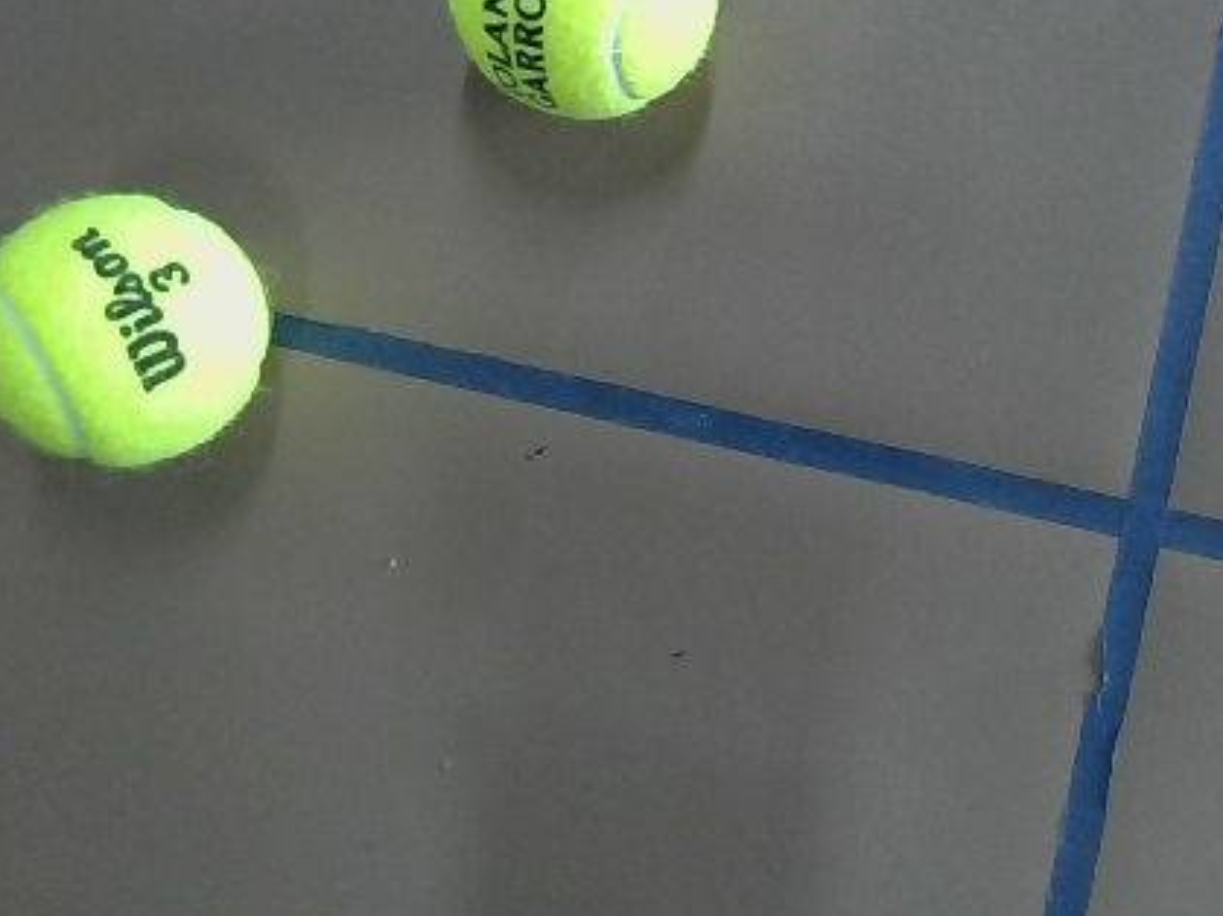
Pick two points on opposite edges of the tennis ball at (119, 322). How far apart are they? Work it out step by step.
Real size ≈ 6.5 cm
Edge pixels: (119, 196), (119, 465)
Size in the image = 465 − 196 = 269 px
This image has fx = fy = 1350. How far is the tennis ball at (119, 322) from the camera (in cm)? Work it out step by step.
Depth = focal length × real size ÷ size in the image = 1350 × 6.5 ÷ 269 = 32.6 cm
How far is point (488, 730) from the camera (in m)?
0.354
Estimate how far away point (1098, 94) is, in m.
0.360
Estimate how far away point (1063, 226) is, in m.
0.357
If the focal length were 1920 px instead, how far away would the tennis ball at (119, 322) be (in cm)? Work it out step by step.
Depth = focal length × real size ÷ size in the image = 1920 × 6.5 ÷ 269 = 46.4 cm
